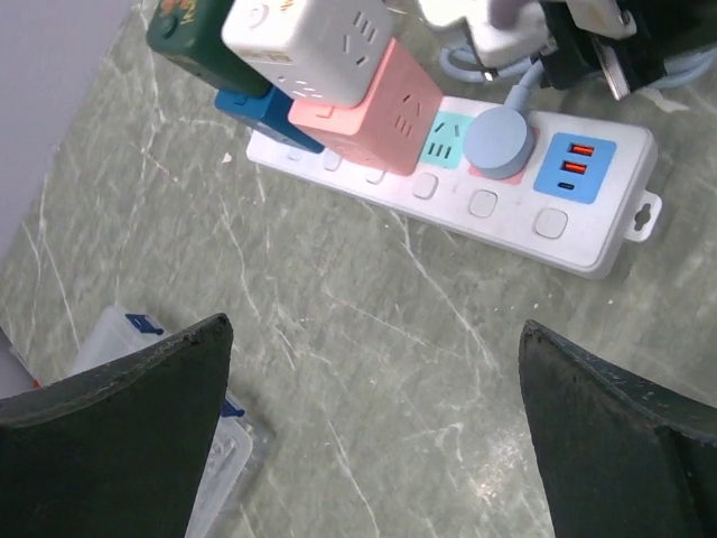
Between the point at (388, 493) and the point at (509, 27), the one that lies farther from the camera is the point at (388, 493).
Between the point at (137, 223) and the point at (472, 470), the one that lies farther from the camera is the point at (137, 223).
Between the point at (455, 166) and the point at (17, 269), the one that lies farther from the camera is the point at (17, 269).
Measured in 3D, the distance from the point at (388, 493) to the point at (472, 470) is 0.064 m.
